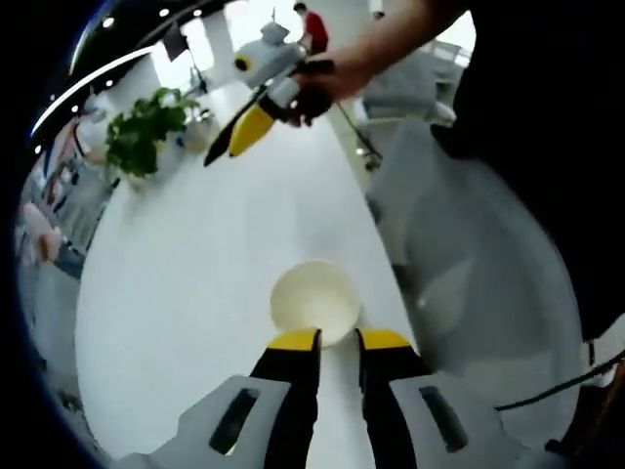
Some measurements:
Input: Checking: how far is pixel (235, 303) from the white table @ (187, 293)?
Output: 11.3 cm or so.
Input: Between pixel (352, 231) and pixel (344, 87), which is further from where the shot was taken?
Output: Pixel (352, 231) is further away.
Input: Could you tell me how far apart pixel (199, 387) and pixel (290, 134) really are?
Output: Best guess: 60.2 cm.
